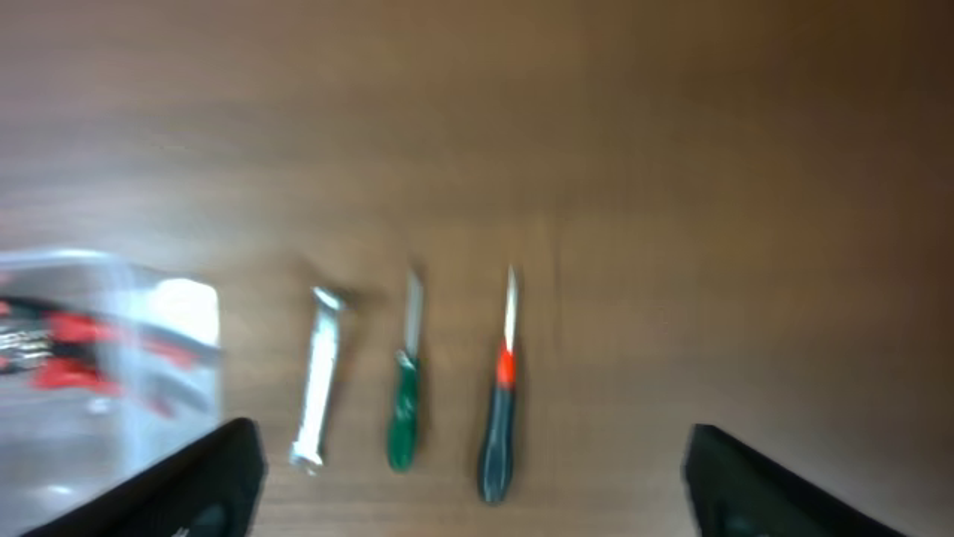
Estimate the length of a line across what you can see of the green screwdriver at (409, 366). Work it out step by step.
Real size ~ 12.3 cm
Edges: (399, 470), (418, 278)
Size in pixels = sqrt((418 - 399)**2 + (470 - 278)**2) = 193 px
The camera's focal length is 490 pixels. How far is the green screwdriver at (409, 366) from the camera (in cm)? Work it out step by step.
Depth = focal length * real size / size in pixels = 490 * 12.3 / 193 = 31.2 cm
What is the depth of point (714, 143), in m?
0.32
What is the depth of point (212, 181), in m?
0.34
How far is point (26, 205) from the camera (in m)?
0.34
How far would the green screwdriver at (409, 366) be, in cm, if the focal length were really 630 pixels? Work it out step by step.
Depth = focal length * real size / size in pixels = 630 * 12.3 / 193 = 40.2 cm
